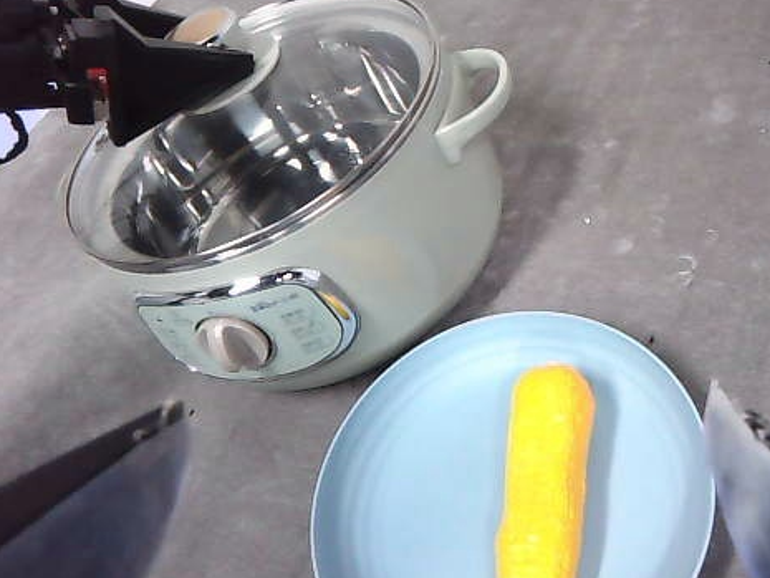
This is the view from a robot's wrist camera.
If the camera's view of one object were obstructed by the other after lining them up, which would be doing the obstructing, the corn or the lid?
the corn
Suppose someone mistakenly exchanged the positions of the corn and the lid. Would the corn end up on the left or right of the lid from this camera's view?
left
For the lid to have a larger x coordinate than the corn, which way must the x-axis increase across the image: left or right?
left
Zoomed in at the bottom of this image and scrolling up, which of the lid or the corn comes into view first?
the corn
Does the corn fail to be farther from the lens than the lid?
yes
